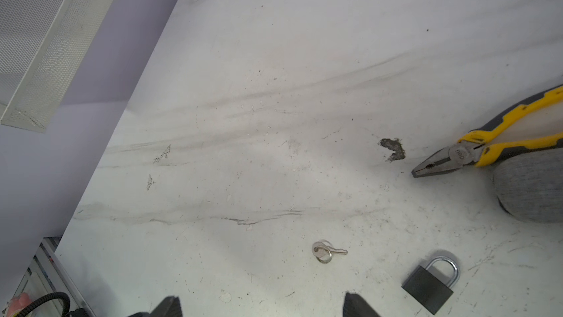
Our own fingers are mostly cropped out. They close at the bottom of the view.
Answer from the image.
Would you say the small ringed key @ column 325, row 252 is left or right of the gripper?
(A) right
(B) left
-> (A)
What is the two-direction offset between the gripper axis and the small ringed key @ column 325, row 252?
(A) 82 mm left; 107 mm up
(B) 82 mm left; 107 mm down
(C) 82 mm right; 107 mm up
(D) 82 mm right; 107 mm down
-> (D)
